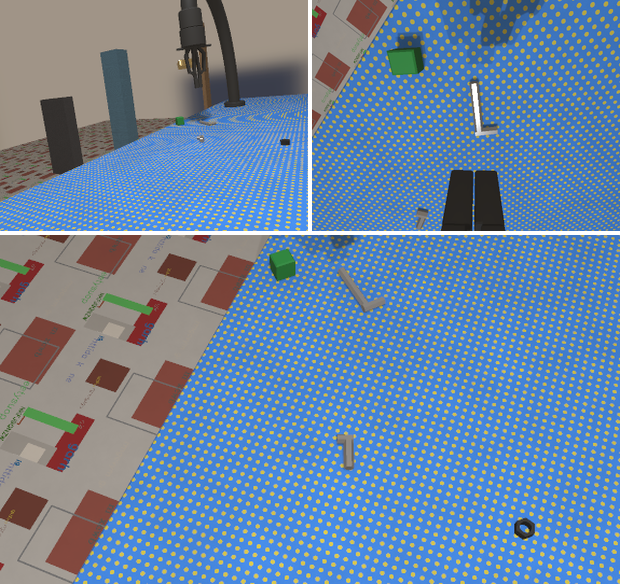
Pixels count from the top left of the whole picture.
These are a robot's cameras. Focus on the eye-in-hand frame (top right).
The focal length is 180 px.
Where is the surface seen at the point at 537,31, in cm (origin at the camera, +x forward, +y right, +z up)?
(16.1, 6.8, 8.0)

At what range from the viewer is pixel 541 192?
0.253 meters

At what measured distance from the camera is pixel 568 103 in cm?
19.2

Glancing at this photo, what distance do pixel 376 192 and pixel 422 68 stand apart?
0.196 m

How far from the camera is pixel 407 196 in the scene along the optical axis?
0.855 ft

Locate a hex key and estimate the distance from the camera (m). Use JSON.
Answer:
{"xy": [478, 112], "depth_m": 0.190}

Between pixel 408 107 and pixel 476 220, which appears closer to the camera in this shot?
pixel 476 220

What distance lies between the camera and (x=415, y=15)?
16.0 cm

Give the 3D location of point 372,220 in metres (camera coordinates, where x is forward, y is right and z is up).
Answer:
(0.285, -0.144, -0.162)

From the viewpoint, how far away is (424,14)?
6.25 inches

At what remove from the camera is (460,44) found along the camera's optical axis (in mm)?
169

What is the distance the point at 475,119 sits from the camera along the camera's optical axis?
0.194 metres

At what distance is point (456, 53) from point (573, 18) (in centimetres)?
11.4

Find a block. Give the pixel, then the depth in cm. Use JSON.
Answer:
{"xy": [405, 60], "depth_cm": 15.2}

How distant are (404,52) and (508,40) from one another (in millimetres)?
96

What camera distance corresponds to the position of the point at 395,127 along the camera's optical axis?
8.29 inches

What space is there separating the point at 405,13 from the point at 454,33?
46mm
